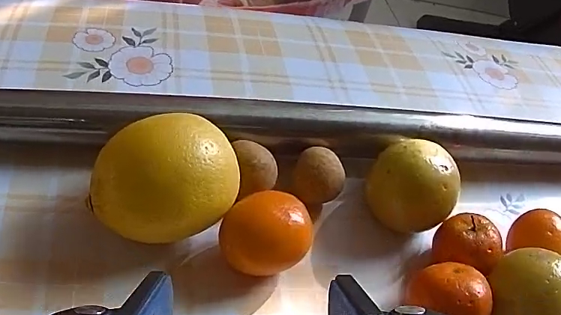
(1) Looking at this image, is the big lemon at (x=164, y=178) too wide for a gripper whose fingers open to 1 inch? True or false?
Solution: True
(2) Camera stays still; the big lemon moves. Right or left to be horizontally centred?
Solution: Right
